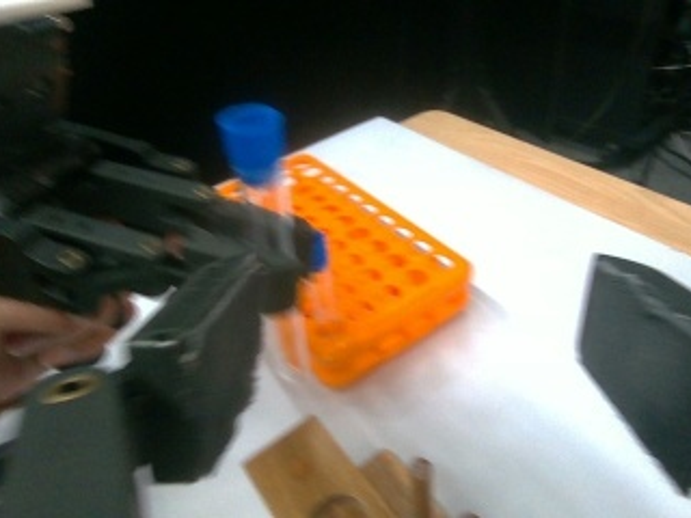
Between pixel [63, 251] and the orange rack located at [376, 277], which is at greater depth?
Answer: the orange rack located at [376, 277]
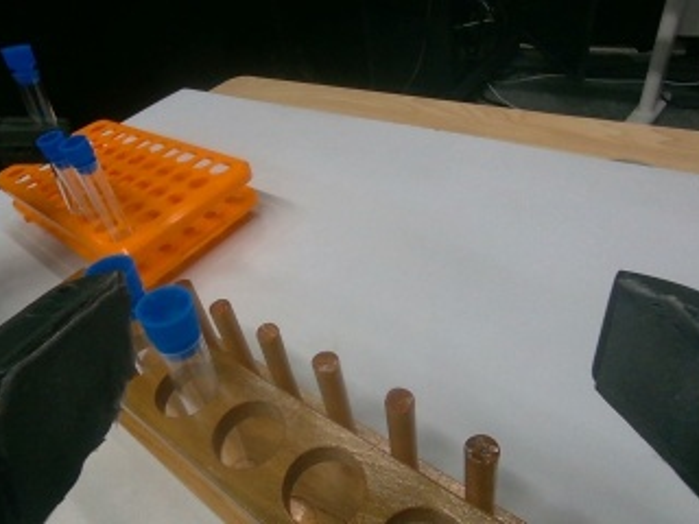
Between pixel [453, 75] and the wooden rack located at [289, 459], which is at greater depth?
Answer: pixel [453, 75]
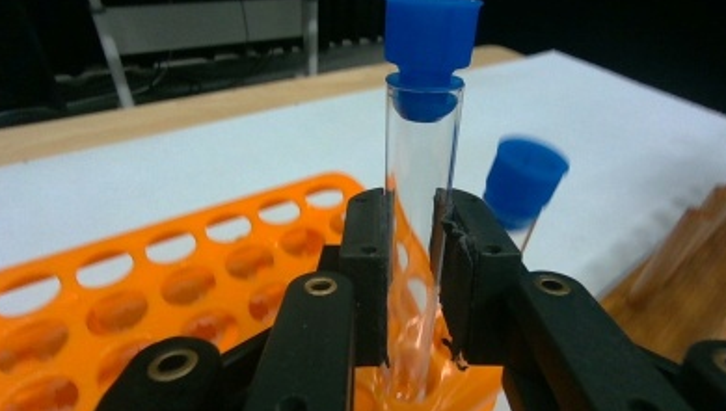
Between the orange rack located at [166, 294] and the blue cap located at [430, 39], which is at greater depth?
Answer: the orange rack
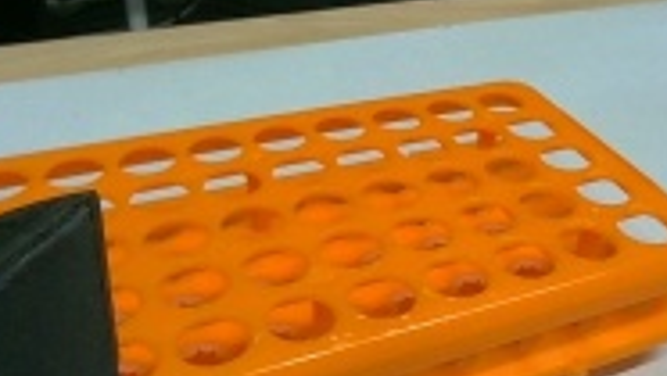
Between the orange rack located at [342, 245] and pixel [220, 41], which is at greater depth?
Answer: pixel [220, 41]
